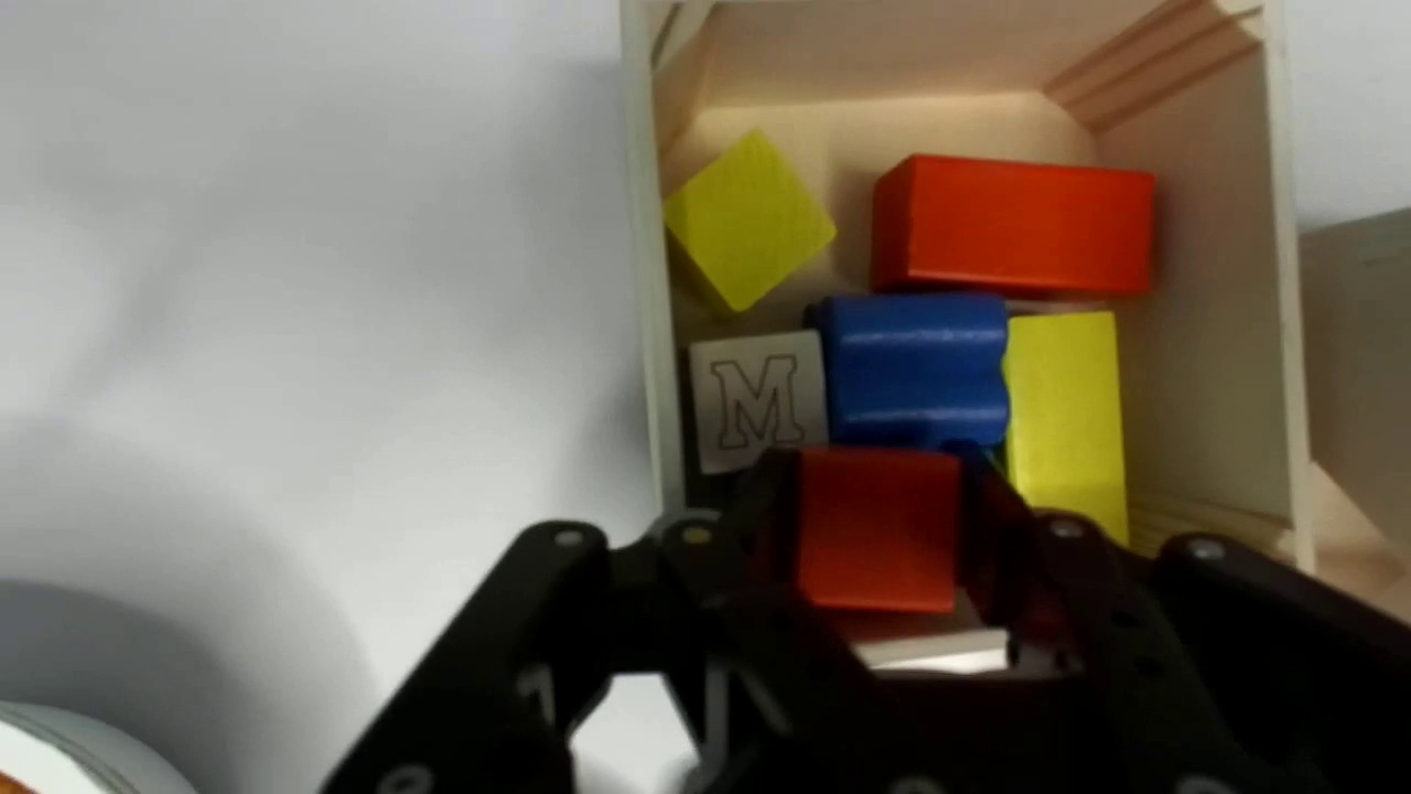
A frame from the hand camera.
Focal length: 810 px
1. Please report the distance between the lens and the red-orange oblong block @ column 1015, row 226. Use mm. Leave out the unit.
190
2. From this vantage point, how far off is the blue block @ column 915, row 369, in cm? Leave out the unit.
18.6
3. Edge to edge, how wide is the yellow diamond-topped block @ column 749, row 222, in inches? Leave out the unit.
1.4
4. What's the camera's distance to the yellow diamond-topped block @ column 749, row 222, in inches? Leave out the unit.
7.5
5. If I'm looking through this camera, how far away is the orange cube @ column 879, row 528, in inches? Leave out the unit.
6.1
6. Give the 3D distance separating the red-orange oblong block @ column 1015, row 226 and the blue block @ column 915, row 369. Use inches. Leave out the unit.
1.6
